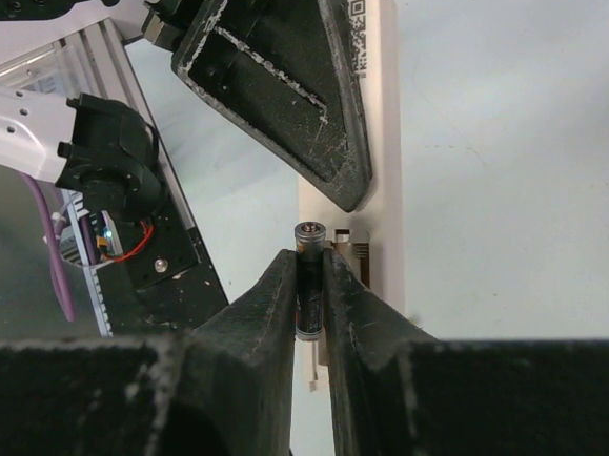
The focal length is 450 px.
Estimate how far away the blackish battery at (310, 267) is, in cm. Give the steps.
Actual span ≈ 3.8 cm
Edge pixels: (310, 222), (310, 340)
Apparent span = 340 - 222 = 118 px
Distance from the camera = focal length × actual span / apparent span = 450 × 3.8 / 118 = 14.5 cm
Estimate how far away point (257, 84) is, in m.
0.165
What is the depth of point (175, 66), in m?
0.168
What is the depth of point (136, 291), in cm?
47.7
